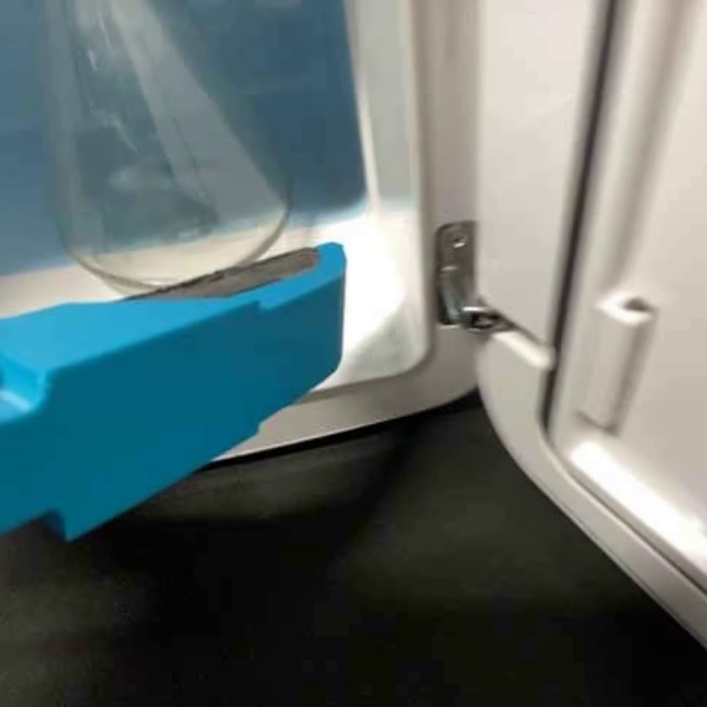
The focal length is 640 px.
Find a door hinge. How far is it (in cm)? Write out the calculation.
Pixel: (463, 310)
Edges: (442, 225), (478, 331)
Size in pixels = √((478 − 442)² + (331 − 225)²) = 112 px
Real size ≈ 2.9 cm
Depth = focal length × real size / size in pixels = 640 × 2.9 / 112 = 16.6 cm
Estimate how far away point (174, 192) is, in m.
0.27
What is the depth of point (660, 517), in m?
0.15
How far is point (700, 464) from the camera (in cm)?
13.7
